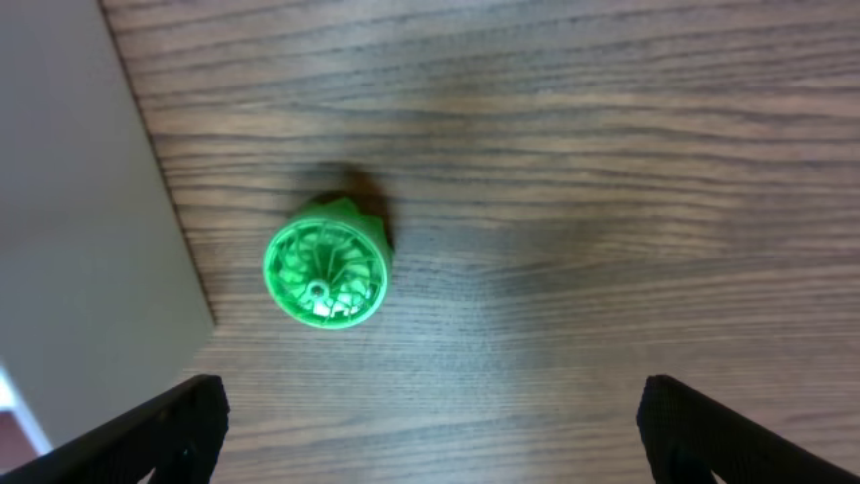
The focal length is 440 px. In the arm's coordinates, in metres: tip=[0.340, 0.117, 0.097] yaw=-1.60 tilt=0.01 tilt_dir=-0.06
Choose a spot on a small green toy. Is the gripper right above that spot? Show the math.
Small green toy: pixel (327, 261)
Where the gripper would land: (427, 225)
Gap right in the image: about -0.039 m
Gap up in the image: about -0.006 m
Image right, in the arm's axes = (cos(yaw), sin(yaw)) = (cos(-1.60), sin(-1.60)) = (-0.029, -1.000)
Image up, in the arm's axes = (-sin(yaw), cos(yaw)) = (1.000, -0.029)
Move = gap right * image right + gap up * image up = -0.039 * (-0.029, -1.000) + (-0.006) * (1.000, -0.029) = (-0.005, 0.039) m
Target = tip + move = (0.340, 0.117) + (-0.005, 0.039) = (0.335, 0.156) m
Distance to move = sqrt((-0.005)^2 + 0.039^2) = 0.039 m
Lined up (within 0.02 m)? 0.039 >= 0.02, so no
